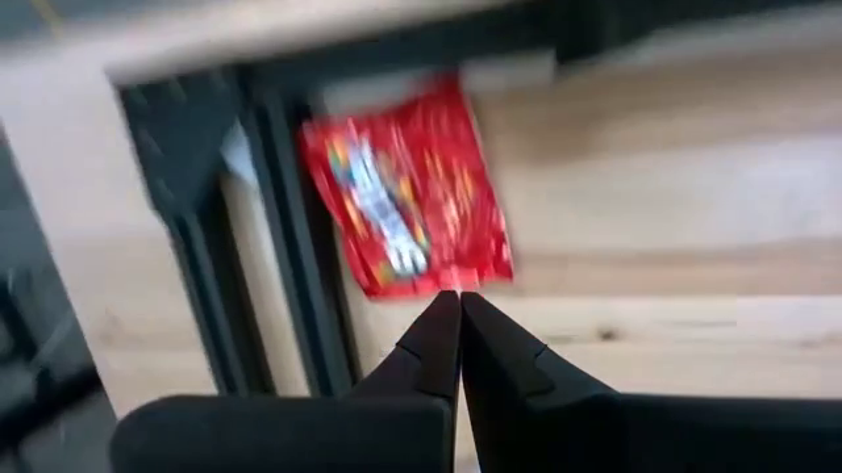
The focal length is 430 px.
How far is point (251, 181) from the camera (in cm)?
17.5
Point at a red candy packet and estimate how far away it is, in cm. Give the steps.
Pixel: (396, 164)
Opposite edges: (337, 222), (485, 176)
Size in pixels = sqrt((485 - 337)^2 + (222 - 176)^2) = 155 px
Actual size: about 6.4 cm
Depth = focal length * actual size / size in pixels = 430 * 6.4 / 155 = 17.8 cm
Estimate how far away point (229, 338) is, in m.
0.206
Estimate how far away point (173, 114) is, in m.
0.169
